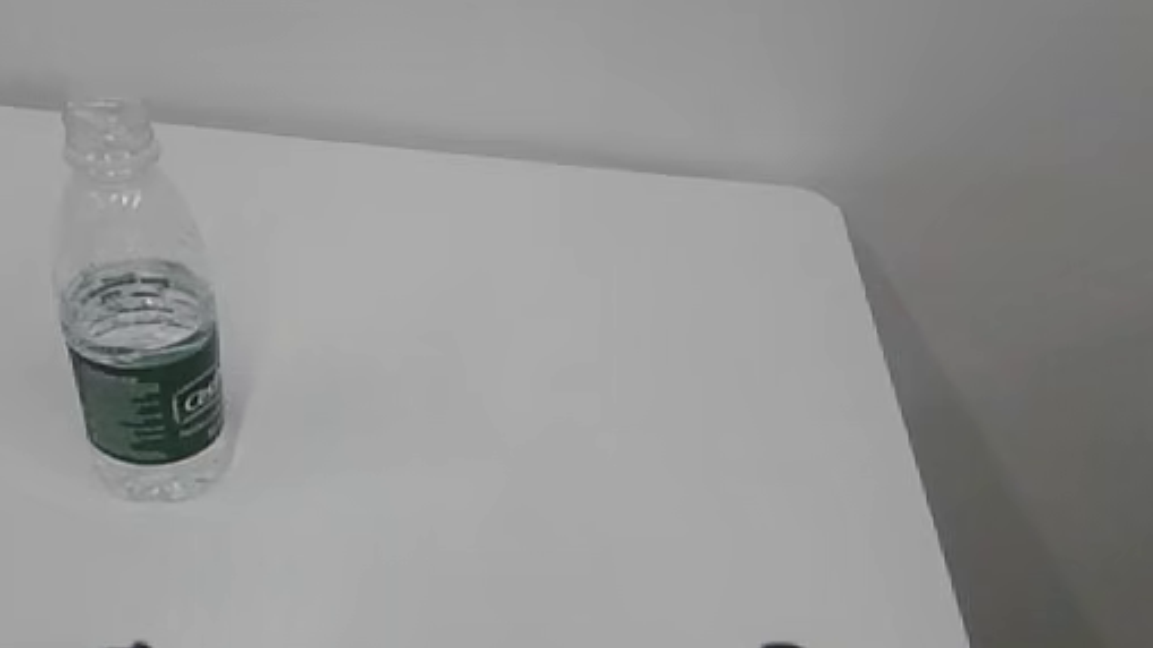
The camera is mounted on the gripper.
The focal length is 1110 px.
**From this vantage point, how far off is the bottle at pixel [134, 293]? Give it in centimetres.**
42.1cm.

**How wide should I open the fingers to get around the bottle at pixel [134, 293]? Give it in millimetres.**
57mm.

